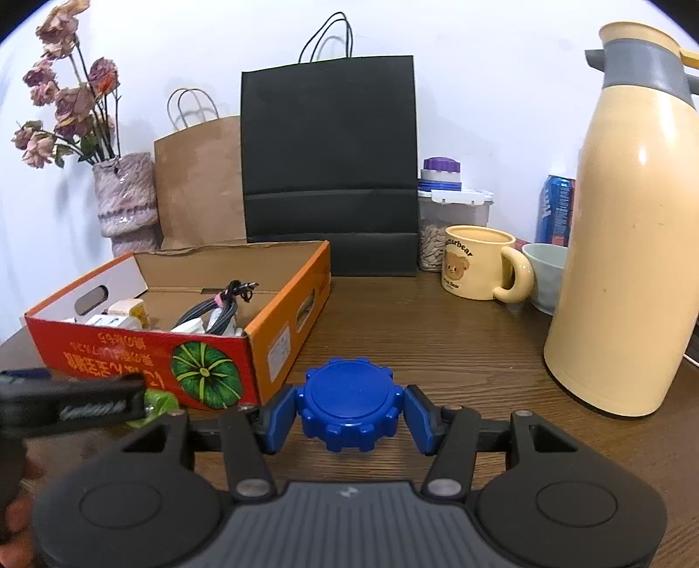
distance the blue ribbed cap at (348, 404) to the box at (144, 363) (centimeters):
17.5
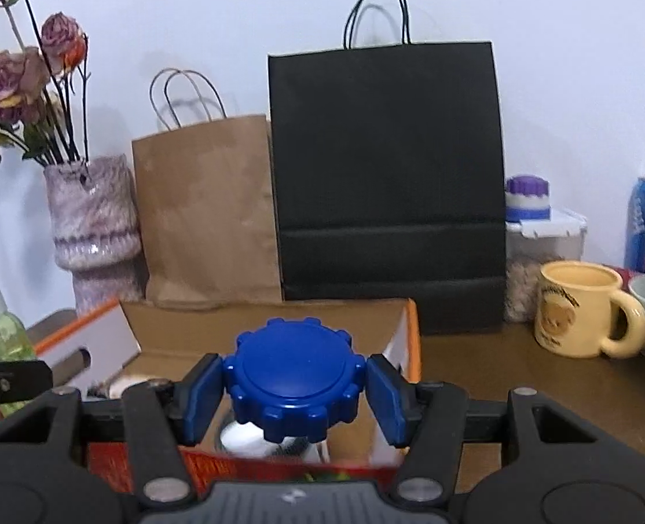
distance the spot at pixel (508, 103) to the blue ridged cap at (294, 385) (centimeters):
52.9
